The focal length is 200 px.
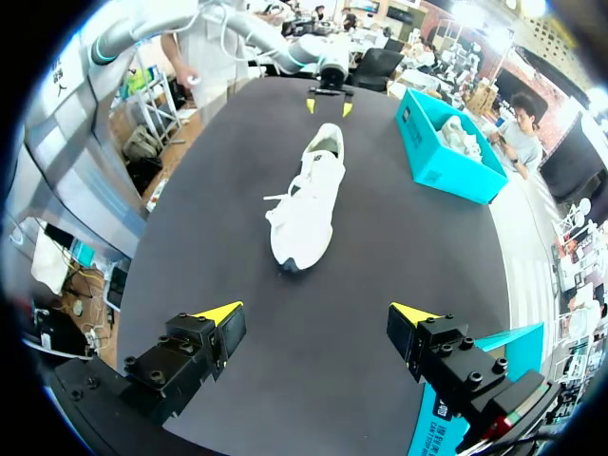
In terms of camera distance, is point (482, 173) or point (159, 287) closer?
point (159, 287)

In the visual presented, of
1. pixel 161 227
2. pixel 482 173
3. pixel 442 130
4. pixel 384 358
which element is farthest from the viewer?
pixel 442 130

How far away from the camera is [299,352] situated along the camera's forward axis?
283 mm

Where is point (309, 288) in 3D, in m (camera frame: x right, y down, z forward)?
(-0.014, 0.094, 0.334)

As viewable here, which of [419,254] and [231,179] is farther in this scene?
[231,179]

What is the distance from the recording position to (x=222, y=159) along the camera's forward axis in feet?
1.470

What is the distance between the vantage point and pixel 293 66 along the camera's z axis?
511 millimetres

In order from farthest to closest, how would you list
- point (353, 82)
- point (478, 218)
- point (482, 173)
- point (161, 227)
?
point (353, 82) → point (478, 218) → point (482, 173) → point (161, 227)

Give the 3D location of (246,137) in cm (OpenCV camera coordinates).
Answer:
(-19.9, -27.2, 49.2)

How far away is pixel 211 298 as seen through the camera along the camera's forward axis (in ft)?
0.996

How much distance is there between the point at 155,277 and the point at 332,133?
47.1cm

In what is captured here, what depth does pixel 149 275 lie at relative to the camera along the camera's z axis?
29.8 cm

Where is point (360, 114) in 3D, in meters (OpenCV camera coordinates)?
(0.153, -0.422, 0.607)

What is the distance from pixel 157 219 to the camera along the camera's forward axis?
0.354 m

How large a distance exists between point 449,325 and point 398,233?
360 millimetres

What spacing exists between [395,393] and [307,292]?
259 mm

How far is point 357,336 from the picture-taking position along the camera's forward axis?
0.303 metres

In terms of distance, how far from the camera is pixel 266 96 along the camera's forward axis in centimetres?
61.8

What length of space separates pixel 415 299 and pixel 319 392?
0.807ft

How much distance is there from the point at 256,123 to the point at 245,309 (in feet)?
1.691

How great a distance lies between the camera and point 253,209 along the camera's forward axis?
0.391m

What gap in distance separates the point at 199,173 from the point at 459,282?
677mm

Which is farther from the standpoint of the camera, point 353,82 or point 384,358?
point 353,82
